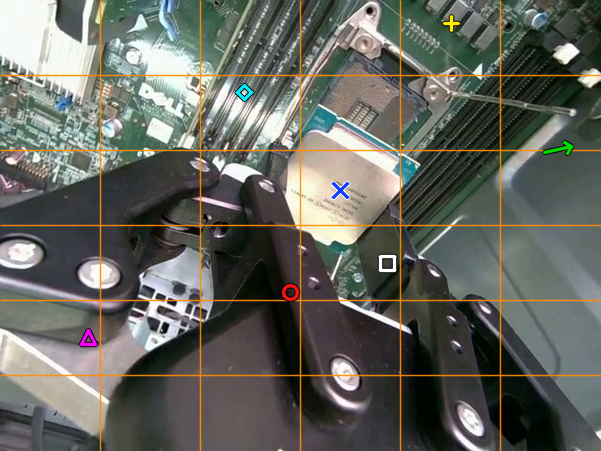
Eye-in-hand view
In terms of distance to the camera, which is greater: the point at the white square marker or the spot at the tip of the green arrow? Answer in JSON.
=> {"value": "spot at the tip of the green arrow"}
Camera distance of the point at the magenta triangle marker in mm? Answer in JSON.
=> {"value_mm": 60}
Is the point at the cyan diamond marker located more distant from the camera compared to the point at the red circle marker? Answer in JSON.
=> {"value": true}
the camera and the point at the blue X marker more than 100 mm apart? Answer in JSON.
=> {"value": true}
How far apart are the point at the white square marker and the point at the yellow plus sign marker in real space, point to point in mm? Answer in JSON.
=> {"value_mm": 126}
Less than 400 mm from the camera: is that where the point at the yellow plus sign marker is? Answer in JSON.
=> {"value": true}
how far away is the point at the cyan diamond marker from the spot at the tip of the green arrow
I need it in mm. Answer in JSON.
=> {"value_mm": 177}
